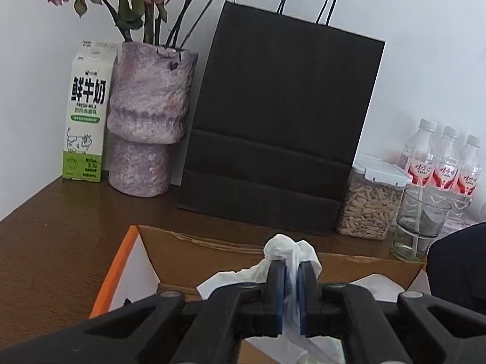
Prompt: Would shoving the box at pixel (154, 257) leftward bring it closer to the middle of the picture?
Response: no

Prompt: Should the camera pan right to bring the box at pixel (154, 257) to the centre of the shot?
Response: no

